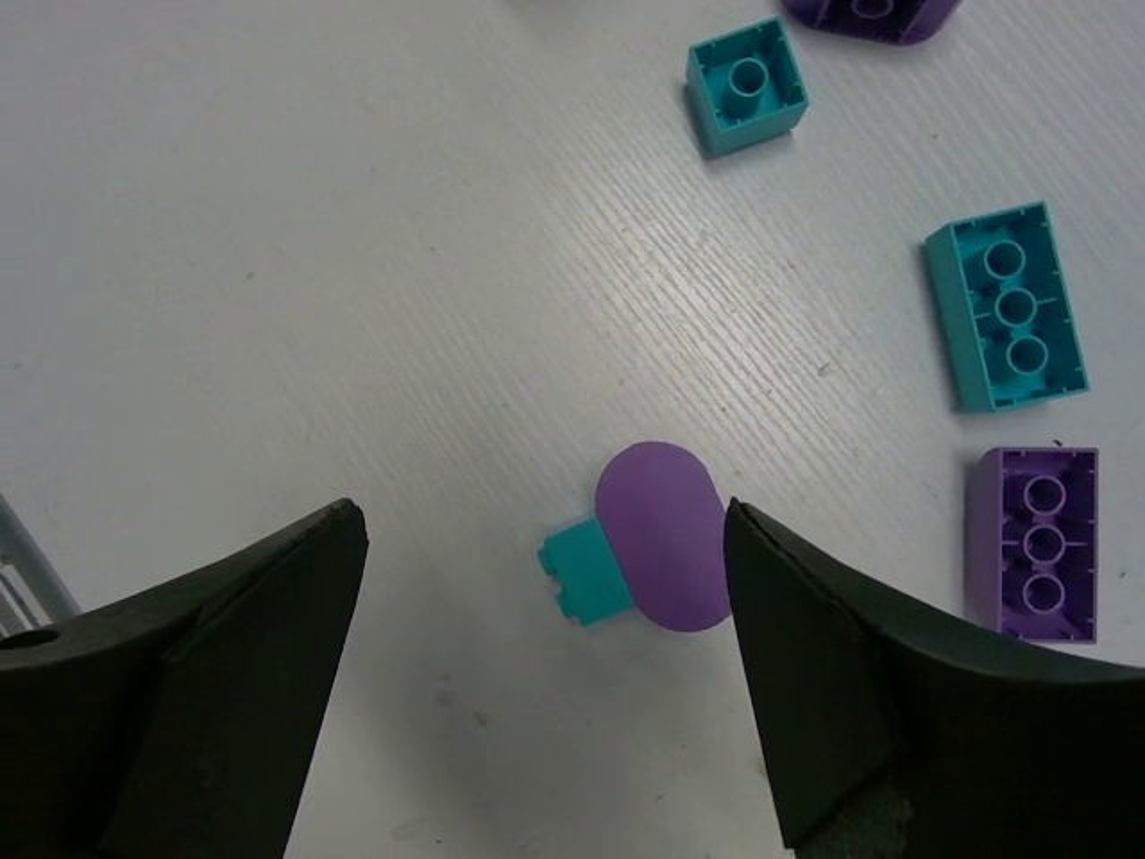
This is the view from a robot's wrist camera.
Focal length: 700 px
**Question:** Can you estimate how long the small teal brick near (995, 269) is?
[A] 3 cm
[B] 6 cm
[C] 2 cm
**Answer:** [B] 6 cm

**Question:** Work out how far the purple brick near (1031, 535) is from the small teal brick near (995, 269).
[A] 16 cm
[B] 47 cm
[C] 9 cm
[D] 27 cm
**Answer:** [C] 9 cm

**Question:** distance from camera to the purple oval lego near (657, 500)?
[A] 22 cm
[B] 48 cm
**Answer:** [A] 22 cm

